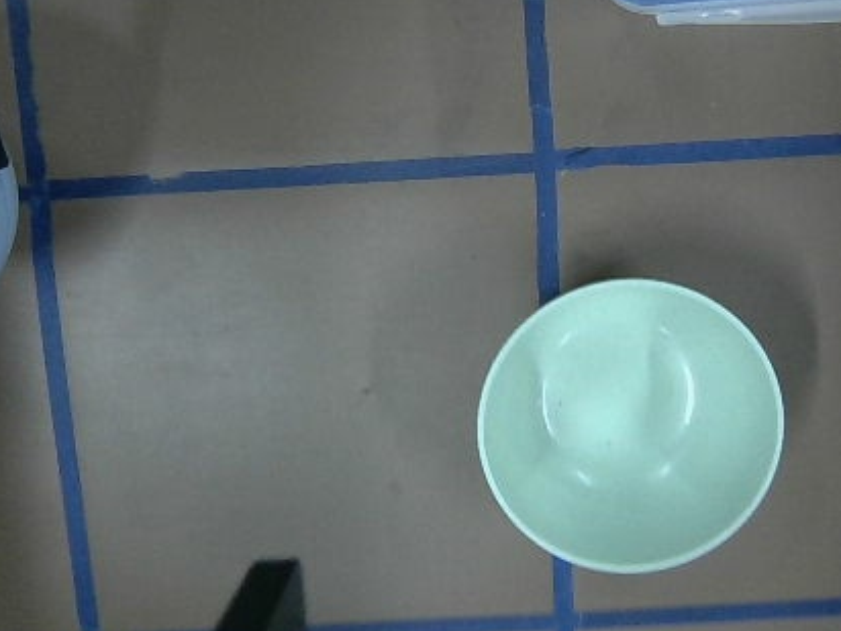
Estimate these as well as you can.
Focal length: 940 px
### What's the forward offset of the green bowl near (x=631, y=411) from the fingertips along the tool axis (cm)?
About 30.3 cm.

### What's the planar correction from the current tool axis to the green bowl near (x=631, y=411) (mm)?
The gripper should go 44 mm right and 59 mm down.

